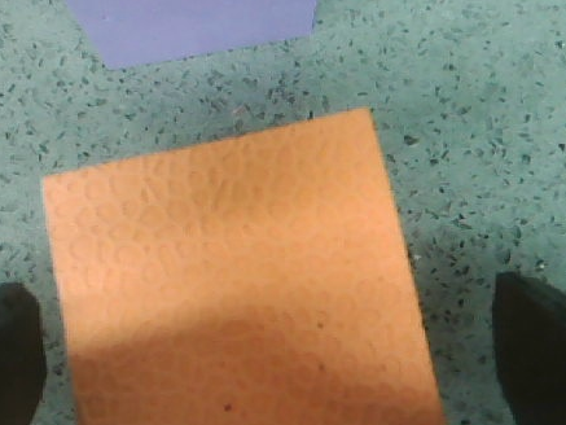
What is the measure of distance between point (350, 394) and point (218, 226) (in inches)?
1.37

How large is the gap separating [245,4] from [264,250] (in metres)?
0.077

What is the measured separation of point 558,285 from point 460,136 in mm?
46

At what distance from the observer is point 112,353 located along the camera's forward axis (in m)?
0.105

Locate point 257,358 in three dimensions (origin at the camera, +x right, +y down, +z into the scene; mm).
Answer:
(-4, 24, 105)

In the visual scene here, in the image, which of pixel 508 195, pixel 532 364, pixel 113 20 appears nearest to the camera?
pixel 532 364

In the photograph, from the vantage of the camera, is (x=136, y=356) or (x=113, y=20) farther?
(x=113, y=20)

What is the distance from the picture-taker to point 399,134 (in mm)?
176

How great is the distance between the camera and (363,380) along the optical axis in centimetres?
10.4

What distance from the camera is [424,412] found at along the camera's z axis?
10.3 centimetres

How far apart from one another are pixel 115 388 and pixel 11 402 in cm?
1.9

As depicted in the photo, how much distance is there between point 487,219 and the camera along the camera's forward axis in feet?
0.564

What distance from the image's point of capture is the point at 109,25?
0.154m

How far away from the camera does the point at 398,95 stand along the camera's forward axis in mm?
179

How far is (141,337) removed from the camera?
10.5 cm

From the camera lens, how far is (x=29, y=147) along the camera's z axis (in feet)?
0.575

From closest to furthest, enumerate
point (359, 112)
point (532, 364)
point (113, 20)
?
point (532, 364) < point (359, 112) < point (113, 20)

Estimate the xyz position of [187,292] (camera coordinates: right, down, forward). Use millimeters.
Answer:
(-16, 13, 107)

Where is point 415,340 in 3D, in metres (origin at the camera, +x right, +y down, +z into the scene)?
(0.021, 0.021, 0.105)

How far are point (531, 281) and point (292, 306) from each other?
0.121 ft

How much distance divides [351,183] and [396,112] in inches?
2.92

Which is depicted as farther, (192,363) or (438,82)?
(438,82)
